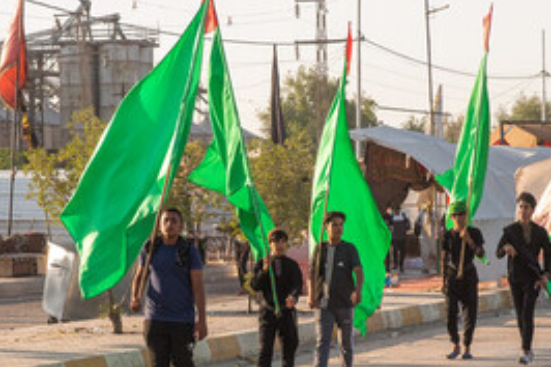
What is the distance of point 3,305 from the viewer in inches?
1035

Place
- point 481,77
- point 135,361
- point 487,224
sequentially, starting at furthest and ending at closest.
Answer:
point 487,224 > point 481,77 > point 135,361

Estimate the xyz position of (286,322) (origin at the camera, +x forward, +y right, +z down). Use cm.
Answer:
(1279, 10, 118)

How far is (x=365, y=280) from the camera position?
1578 centimetres

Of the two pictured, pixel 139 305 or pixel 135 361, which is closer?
pixel 139 305

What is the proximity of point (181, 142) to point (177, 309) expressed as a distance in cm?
184

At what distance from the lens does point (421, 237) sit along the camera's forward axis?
36713 mm

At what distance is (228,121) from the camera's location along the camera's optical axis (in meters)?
14.3

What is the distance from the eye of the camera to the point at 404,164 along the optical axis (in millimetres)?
34161

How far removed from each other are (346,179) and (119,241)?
4.11 m

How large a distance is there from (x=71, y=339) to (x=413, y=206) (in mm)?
32378

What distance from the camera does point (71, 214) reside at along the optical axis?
39.0 ft

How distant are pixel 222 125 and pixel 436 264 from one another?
71.2 feet

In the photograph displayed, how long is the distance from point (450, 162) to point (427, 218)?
4.67m

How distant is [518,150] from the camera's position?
1458 inches

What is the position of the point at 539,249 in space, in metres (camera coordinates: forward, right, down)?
(15.90, 2.80, 0.70)

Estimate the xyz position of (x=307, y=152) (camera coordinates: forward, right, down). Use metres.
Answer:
(26.04, 0.56, -0.54)

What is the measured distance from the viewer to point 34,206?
5316 cm

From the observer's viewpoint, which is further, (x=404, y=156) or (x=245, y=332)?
(x=404, y=156)

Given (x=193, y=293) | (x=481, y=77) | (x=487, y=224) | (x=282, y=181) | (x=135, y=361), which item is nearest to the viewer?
(x=193, y=293)

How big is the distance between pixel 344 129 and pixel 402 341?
4.20 metres

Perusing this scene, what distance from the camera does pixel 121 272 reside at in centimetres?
1170

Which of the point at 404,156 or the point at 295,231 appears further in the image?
the point at 404,156
